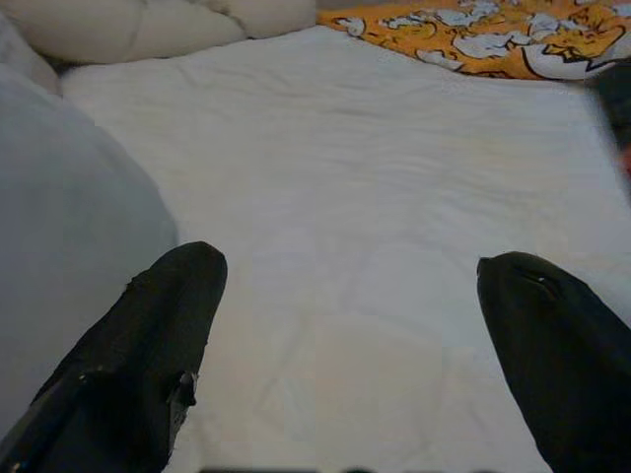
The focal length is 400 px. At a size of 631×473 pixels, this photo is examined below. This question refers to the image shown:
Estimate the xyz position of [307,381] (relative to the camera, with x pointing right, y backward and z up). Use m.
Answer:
(-0.007, -0.282, -0.100)

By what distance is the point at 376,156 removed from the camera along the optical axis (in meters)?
0.546

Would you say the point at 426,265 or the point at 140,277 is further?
the point at 426,265

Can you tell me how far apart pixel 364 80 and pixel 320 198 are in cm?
42.0

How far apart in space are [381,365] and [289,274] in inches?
4.68

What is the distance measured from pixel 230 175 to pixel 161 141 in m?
0.169

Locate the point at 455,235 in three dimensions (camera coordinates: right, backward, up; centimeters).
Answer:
(14.0, -41.2, 0.4)

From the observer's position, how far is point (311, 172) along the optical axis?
519mm

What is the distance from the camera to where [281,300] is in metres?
0.340

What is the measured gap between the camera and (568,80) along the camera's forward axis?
70.4cm

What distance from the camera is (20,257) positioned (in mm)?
184

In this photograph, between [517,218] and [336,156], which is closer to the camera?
[517,218]

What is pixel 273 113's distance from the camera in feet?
2.224

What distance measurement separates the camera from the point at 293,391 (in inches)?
10.88

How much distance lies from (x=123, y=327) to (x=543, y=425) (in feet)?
0.251

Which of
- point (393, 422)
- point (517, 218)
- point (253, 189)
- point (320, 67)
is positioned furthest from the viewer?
point (320, 67)

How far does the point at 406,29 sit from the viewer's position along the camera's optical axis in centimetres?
100.5

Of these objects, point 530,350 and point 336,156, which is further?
point 336,156

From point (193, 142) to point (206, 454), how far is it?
46.5 cm

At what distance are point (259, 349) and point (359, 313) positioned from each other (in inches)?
3.31

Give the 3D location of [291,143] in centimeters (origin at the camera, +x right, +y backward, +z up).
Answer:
(-3.9, -58.7, 13.9)

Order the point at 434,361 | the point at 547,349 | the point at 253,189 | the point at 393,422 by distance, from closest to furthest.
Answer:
1. the point at 547,349
2. the point at 393,422
3. the point at 434,361
4. the point at 253,189

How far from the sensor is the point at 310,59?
0.879m
